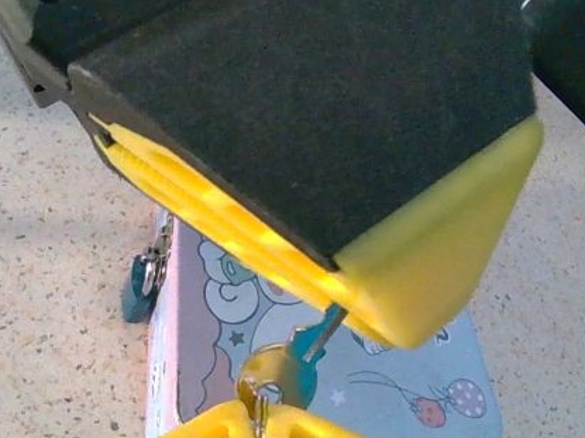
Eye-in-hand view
The distance between the lens and pixel [124, 161] is 93 mm.
The z-distance from the camera to the tin near [406, 386] is 210 mm.
Judging by eye, the padlock near [140, 288] is 243 mm from the camera.
Weighing pixel [564, 145] against pixel [402, 68] for camera distance, the nearer is pixel [402, 68].
